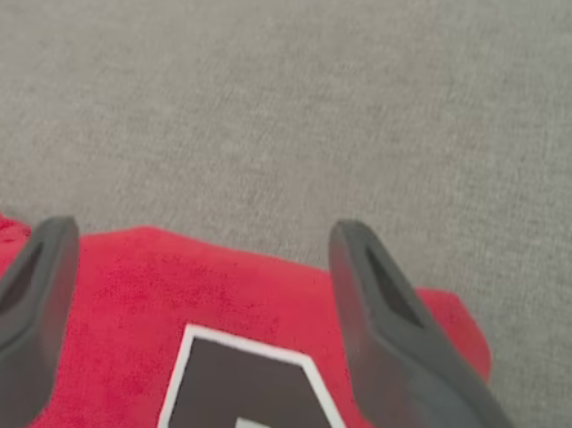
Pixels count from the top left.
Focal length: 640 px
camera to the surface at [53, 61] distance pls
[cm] 32.0 cm
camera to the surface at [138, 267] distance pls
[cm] 16.6 cm
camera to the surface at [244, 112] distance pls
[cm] 27.5 cm
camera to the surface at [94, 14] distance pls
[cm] 34.8 cm
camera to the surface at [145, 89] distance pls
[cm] 29.4 cm
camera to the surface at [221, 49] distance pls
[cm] 30.7 cm
